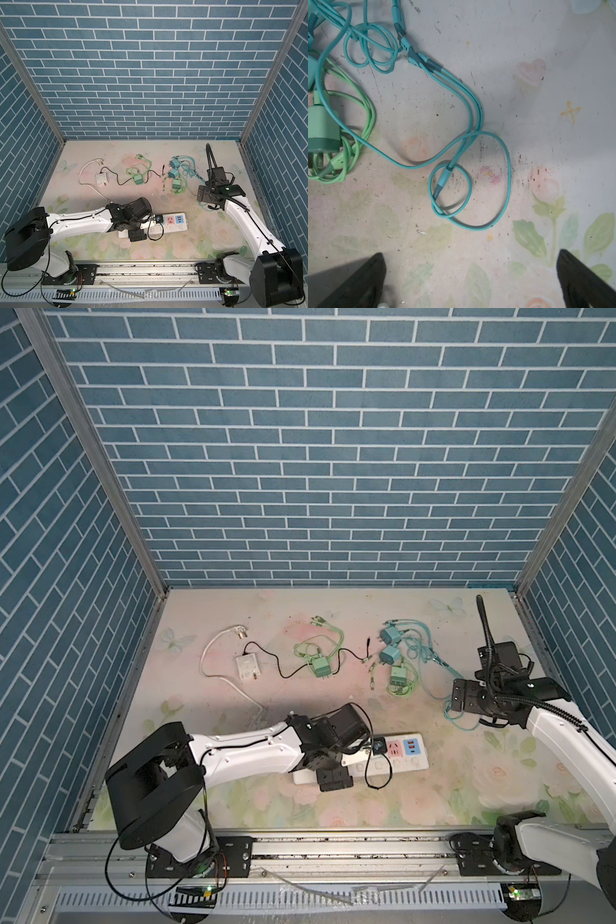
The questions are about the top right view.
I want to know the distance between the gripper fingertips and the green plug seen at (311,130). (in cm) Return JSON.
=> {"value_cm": 19.8}
